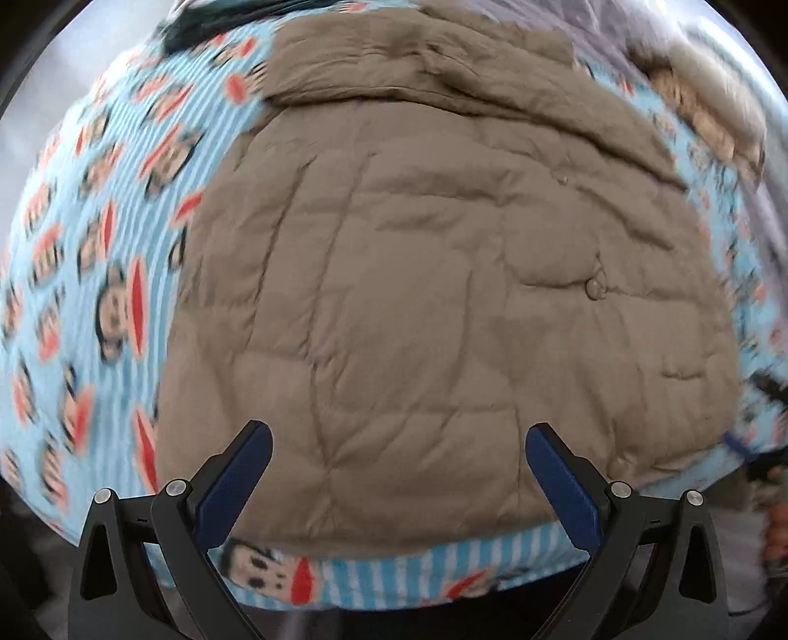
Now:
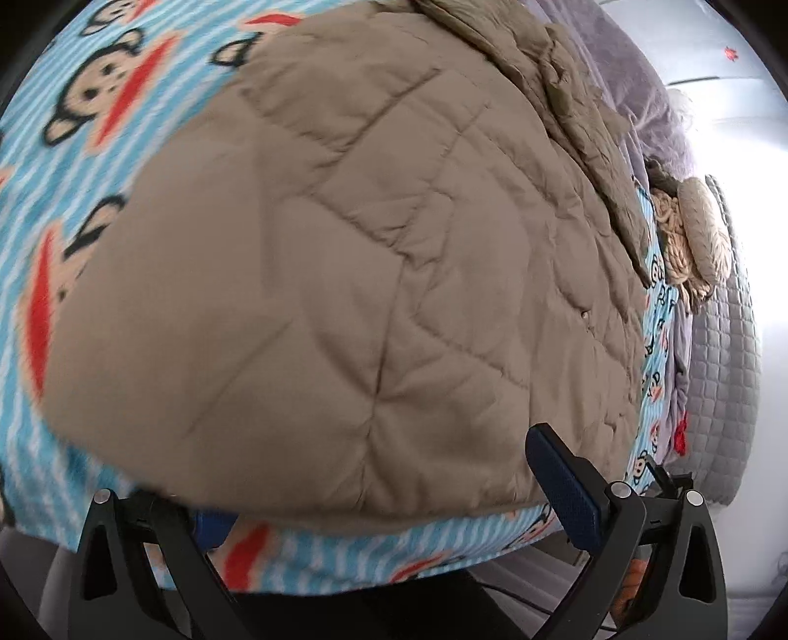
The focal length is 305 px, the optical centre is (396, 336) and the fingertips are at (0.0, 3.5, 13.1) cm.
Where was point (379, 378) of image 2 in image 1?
[323, 453]
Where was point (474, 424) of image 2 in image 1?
[420, 468]
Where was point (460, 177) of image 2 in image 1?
[343, 266]
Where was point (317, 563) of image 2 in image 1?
[354, 583]
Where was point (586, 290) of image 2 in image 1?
[575, 260]
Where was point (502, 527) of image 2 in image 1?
[557, 537]
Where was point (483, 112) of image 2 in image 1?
[368, 166]
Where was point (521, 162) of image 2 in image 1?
[423, 187]
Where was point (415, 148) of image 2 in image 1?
[302, 265]
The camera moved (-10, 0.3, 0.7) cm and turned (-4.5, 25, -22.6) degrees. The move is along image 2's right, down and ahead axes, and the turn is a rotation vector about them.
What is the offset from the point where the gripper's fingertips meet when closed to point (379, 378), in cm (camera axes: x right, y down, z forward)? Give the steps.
In image 1: (323, 453)
Lens distortion: small
Without the rotation = (323, 453) rotated by (4.5, -25, 22.6) degrees = (112, 378)
Parallax in x = 112 - 379 = -267 px
Pixels from centre = 112 - 396 = -284 px
Depth = (focal length * move right - pixels from centre * move ahead) / parallax = (305 * (-10) - (-284) * 0.7) / (-267) = (-3050 - (-198.8)) / (-267) = -2851.2 / (-267) = 10.7 cm
Right of the camera = (x - centre x) * depth / focal length = (379 - 396) * 10.7 / 305 = -0.6 cm
Down from the camera = (y - centre y) * depth / focal length = (378 - 336) * 10.7 / 305 = 1.5 cm
Offset = (right, down, depth) - fingertips = (-0.6, 1.5, 10.7) - (0.0, 3.5, 13.1) = (-0.6, -2.0, -2.4) cm
Would closing now pinch that exact spot? no
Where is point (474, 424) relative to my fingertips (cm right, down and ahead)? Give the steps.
In image 1: (420, 468)
Lens distortion: small
Without the rotation = (420, 468) rotated by (4.5, -25, 22.6) degrees = (233, 424)
Parallax in x = 233 - 474 = -241 px
Pixels from centre = 233 - 396 = -163 px
Depth = (focal length * move right - pixels from centre * move ahead) / parallax = (305 * (-10) - (-163) * 0.7) / (-241) = (-3050 - (-114.1)) / (-241) = -2935.9 / (-241) = 12.2 cm
Right of the camera ≈ 3.3 cm
Down from the camera ≈ 3.7 cm
Offset = (right, down, depth) - fingertips = (3.3, 3.7, 12.2) - (0.0, 3.5, 13.1) = (3.3, 0.2, -0.9) cm
Would closing now pinch that exact spot? maybe
